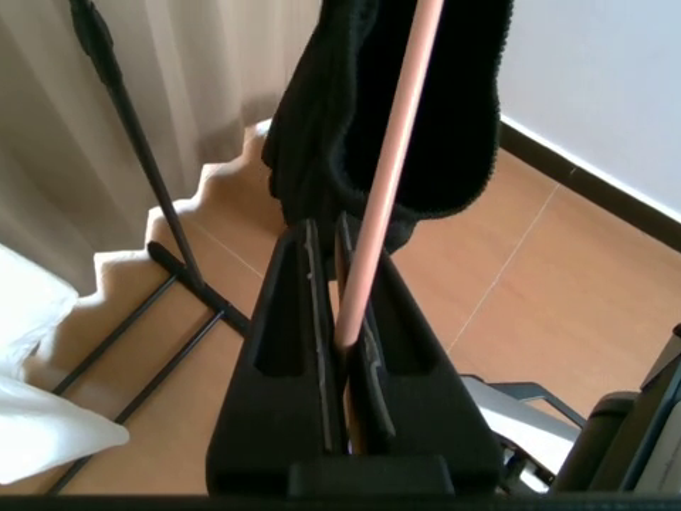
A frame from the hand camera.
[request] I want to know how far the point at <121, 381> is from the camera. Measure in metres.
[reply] around 1.084m
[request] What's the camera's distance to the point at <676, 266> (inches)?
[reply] around 55.3in
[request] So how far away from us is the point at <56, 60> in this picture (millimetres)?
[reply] around 696mm
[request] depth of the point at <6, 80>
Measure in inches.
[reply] around 25.1in
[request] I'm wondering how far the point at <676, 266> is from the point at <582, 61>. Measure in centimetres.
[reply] around 64.7cm
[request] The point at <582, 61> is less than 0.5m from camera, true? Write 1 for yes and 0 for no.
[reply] 0
